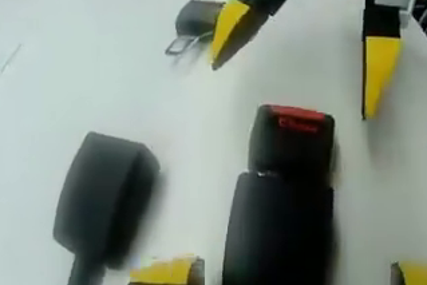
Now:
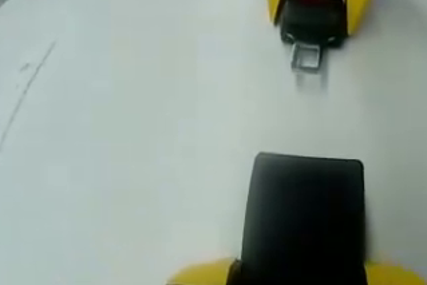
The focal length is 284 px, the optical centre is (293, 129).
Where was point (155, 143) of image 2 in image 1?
[60, 120]
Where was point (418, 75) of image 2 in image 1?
[270, 81]
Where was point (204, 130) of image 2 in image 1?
[89, 113]
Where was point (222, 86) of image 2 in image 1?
[112, 83]
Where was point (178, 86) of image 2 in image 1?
[87, 81]
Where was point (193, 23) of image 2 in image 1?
[116, 33]
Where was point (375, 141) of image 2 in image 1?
[198, 132]
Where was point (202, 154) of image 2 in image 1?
[82, 129]
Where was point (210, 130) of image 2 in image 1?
[93, 114]
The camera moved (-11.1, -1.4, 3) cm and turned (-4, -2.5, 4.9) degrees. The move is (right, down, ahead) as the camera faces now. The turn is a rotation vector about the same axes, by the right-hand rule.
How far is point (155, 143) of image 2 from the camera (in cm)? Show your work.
Match in image 1: (60, 120)
Lens distortion: too large to triangulate
Depth ≈ 17.0 cm
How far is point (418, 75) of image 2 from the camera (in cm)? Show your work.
Match in image 1: (270, 81)
Lens distortion: too large to triangulate
Depth ≈ 20.5 cm
